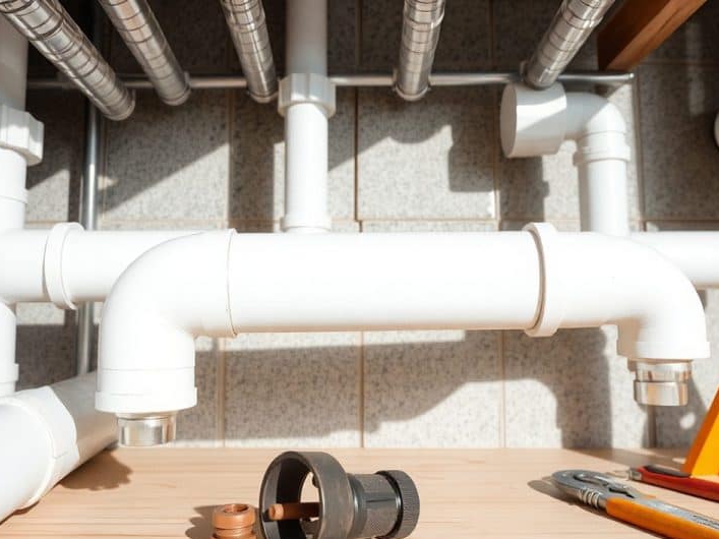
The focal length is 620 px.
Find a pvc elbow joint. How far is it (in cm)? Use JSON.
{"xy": [162, 333], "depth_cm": 46.2}
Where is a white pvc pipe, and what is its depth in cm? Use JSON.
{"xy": [380, 296], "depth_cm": 48.2}
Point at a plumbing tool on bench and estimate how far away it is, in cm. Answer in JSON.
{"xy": [667, 518], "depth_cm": 43.3}
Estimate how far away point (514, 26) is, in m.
0.724
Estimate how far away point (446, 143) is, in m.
0.717
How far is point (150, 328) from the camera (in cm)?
45.8
